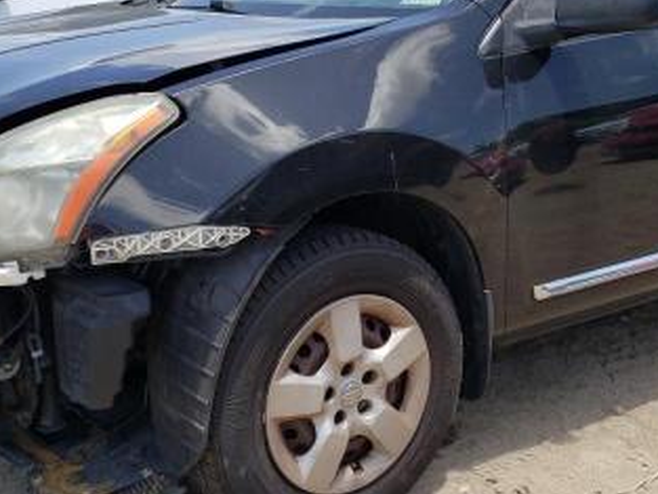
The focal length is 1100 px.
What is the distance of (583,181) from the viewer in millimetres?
3135

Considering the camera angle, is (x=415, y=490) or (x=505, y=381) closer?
(x=415, y=490)

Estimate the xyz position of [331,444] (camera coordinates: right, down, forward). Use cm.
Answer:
(1, 50, 279)

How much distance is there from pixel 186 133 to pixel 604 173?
4.25 feet

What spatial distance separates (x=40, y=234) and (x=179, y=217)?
0.98 ft

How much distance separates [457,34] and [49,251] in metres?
1.22

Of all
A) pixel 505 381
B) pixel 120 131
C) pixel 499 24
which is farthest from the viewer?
pixel 505 381

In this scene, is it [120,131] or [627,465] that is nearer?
[120,131]

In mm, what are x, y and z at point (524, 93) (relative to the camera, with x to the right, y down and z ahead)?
(538, -422, 3001)

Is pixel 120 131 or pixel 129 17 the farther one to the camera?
pixel 129 17

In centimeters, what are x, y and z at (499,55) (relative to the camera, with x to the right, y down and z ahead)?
(46, -52, 297)

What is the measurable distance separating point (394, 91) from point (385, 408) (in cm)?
82

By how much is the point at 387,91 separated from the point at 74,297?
924 mm

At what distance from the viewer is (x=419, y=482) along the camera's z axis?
3195 mm

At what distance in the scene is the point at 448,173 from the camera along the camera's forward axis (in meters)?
2.86

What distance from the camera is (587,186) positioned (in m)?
3.15

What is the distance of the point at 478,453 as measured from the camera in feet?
11.1

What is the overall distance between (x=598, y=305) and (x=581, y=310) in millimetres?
80

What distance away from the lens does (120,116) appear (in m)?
2.54

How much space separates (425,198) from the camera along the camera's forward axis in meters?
2.84

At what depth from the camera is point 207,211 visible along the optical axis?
2.49 metres

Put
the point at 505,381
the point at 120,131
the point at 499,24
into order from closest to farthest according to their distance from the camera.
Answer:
the point at 120,131
the point at 499,24
the point at 505,381

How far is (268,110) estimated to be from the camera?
8.60ft
